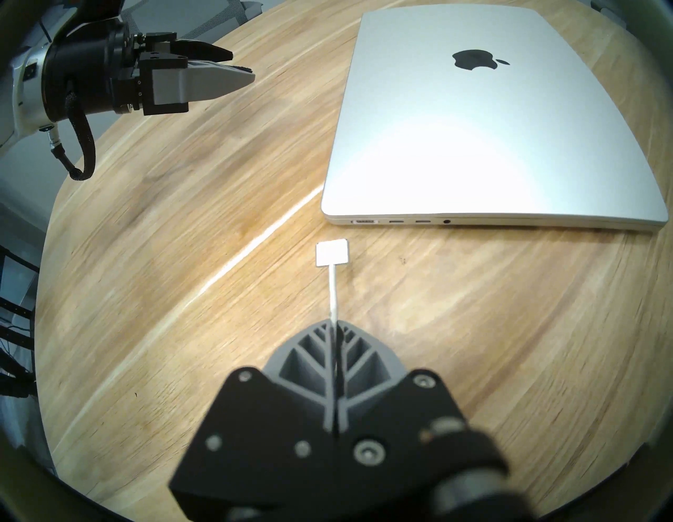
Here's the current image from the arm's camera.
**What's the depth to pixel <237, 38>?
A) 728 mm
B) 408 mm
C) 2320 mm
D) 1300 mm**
B

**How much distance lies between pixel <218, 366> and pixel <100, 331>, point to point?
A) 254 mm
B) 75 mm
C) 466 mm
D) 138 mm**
D

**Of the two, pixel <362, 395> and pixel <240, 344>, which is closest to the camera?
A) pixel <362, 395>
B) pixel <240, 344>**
A

